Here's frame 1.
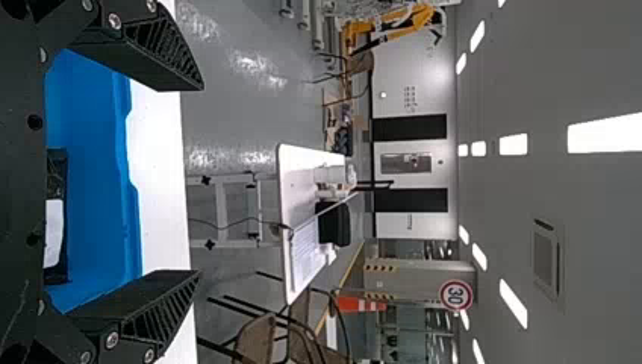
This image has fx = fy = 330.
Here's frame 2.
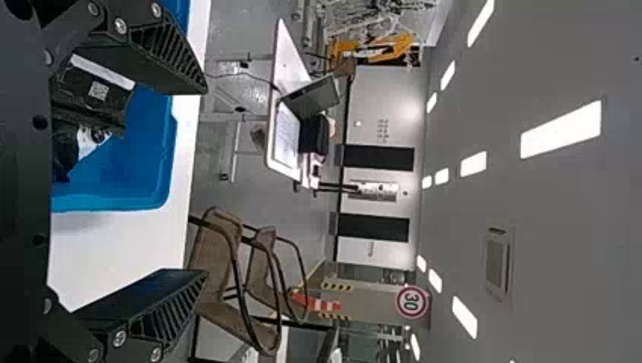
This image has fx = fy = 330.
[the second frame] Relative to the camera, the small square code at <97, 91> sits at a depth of 0.32 m.
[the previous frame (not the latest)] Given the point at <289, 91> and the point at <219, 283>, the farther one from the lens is the point at <289, 91>.
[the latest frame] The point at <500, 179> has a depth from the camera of 4.27 m.
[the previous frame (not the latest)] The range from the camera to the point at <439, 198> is 8.75 m.
